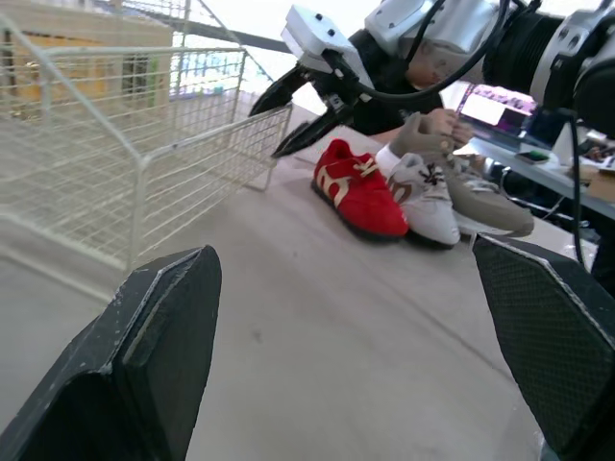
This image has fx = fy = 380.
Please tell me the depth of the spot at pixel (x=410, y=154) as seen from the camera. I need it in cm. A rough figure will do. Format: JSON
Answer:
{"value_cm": 50}
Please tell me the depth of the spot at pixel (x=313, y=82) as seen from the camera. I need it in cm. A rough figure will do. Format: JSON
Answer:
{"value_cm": 34}
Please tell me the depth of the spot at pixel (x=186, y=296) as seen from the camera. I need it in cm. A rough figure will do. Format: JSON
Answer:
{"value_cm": 7}
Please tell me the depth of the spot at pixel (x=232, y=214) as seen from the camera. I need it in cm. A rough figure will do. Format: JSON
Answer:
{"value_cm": 41}
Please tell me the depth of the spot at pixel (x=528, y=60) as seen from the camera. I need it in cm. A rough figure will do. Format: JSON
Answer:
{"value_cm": 29}
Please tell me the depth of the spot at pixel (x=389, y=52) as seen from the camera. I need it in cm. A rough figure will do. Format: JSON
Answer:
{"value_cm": 33}
